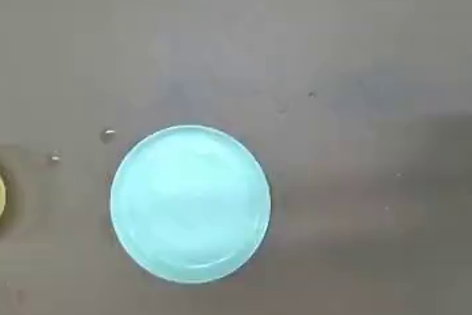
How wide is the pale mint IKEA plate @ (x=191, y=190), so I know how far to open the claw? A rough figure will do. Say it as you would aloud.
Eighteen centimetres
